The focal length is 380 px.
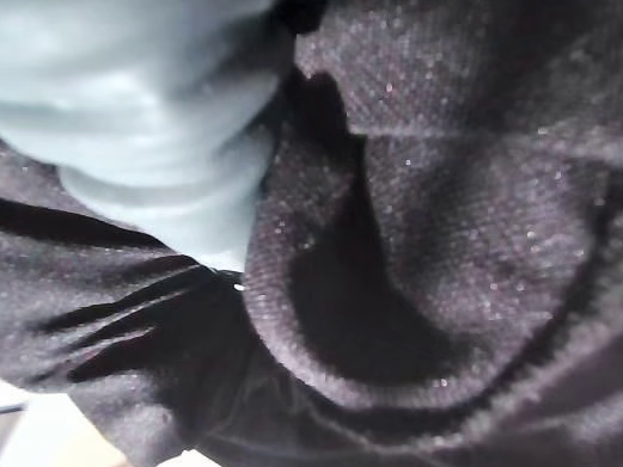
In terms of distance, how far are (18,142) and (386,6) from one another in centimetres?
6.1

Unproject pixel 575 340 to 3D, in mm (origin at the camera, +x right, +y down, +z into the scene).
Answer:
(47, 19, 65)

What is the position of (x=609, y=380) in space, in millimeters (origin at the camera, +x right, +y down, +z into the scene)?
(58, 29, 71)

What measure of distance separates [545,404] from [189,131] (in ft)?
0.271

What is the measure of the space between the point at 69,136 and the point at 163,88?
1.8 centimetres

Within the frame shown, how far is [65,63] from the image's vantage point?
0.157 ft

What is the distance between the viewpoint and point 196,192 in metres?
0.066

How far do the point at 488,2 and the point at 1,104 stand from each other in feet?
0.256

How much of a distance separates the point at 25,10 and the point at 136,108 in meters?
0.015

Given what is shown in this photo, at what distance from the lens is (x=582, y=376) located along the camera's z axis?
0.228 ft

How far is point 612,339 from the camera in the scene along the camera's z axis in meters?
0.065

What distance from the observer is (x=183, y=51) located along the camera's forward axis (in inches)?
1.99

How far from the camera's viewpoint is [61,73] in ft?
0.160

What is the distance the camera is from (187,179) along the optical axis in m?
0.066

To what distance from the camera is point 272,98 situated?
66mm

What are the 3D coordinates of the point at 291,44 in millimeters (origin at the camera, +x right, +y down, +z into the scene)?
(-3, -31, 64)

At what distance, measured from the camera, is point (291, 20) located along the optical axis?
0.209ft
